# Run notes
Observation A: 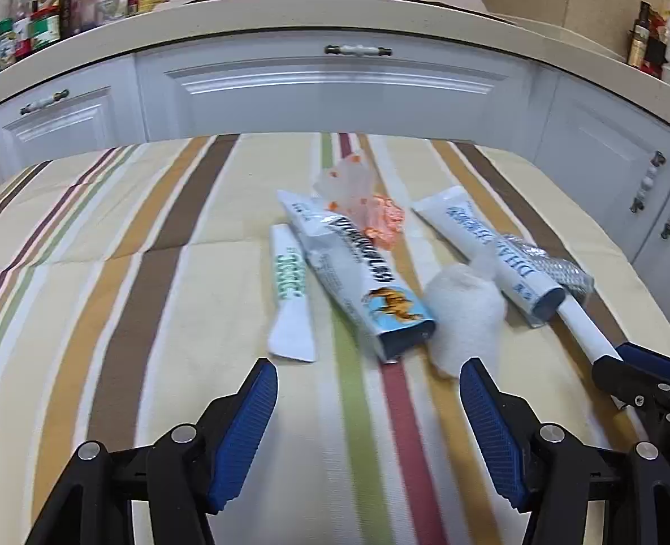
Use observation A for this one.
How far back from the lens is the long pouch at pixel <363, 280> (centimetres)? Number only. 16.3
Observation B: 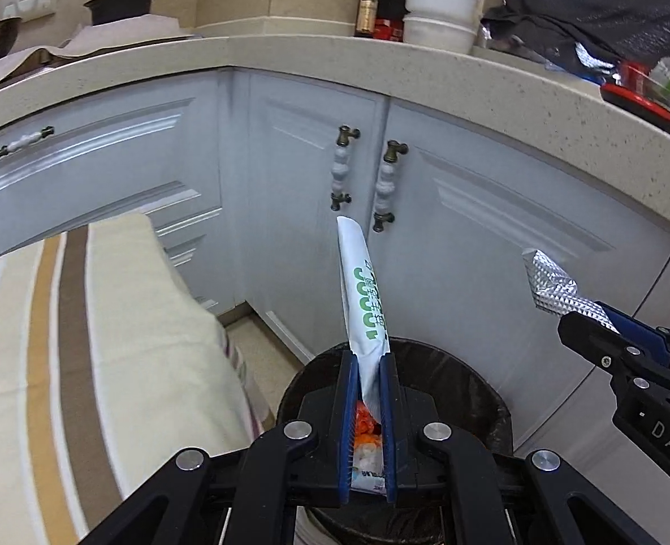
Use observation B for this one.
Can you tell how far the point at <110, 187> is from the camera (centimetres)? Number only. 54.6
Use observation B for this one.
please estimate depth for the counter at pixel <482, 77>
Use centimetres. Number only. 24.8
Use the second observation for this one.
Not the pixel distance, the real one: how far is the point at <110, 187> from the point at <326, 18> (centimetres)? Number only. 63.1
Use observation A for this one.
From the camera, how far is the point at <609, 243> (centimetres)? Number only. 25.0
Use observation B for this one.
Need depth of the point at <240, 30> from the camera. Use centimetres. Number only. 69.4
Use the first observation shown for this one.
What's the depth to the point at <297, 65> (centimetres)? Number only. 52.8
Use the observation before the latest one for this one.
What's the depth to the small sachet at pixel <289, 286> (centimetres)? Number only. 18.3
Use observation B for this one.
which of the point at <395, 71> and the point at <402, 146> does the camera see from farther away point at <402, 146>
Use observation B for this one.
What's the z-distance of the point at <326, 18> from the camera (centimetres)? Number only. 70.5
